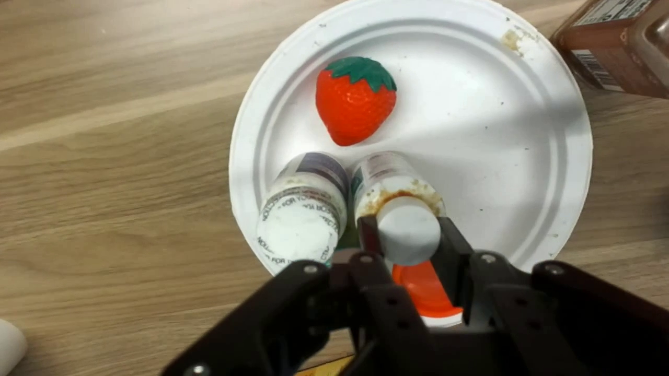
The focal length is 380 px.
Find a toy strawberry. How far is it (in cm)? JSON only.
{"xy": [355, 102], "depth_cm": 19.7}
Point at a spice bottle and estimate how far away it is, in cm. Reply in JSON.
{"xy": [620, 47], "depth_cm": 16.1}
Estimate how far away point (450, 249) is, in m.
0.144
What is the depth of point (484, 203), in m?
0.253
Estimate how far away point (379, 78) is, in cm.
19.8
